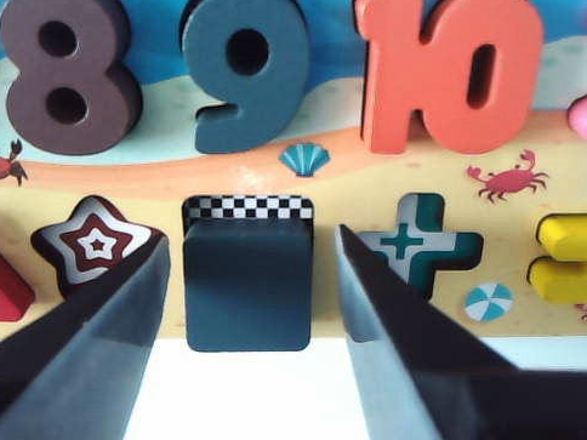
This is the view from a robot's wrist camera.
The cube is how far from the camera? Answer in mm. 139 mm
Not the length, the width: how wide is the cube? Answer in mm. 32 mm
